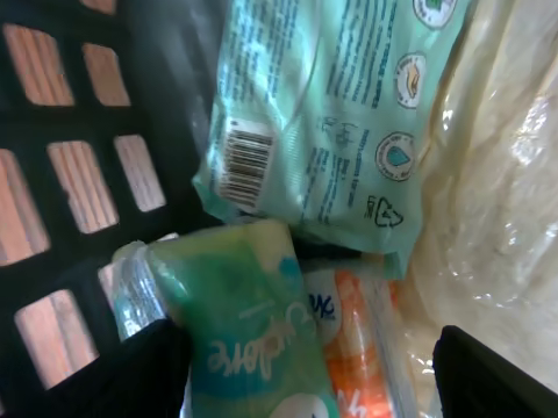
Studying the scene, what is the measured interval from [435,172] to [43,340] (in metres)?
0.114

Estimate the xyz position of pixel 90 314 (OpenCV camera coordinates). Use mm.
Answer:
(-49, 28, 102)

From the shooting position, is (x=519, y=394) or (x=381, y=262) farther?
(x=381, y=262)

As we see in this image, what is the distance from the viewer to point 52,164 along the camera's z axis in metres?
0.103

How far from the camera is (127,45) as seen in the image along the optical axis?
0.132 meters

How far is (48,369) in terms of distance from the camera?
90 millimetres

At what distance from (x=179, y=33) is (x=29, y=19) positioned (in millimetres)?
47

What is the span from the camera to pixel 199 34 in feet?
0.449

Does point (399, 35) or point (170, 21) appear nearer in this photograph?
point (399, 35)

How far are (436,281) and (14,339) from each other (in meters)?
0.116

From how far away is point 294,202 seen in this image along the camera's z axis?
0.384 feet

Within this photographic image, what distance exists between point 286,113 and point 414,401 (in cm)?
10.6

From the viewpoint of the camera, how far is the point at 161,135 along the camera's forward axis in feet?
0.461

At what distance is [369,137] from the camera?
10.5 cm

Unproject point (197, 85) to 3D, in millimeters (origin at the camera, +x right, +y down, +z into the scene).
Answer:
(-30, -46, 142)

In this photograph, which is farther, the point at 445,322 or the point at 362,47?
the point at 445,322

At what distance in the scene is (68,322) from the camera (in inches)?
3.81

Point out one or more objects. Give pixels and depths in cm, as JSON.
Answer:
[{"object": "mint-green pouch", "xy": [328, 116], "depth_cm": 10.8}, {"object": "basket wall", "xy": [37, 174], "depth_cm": 9.9}, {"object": "teal soft packet", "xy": [247, 314], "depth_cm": 9.8}, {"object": "orange packet", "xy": [356, 337], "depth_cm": 11.6}]
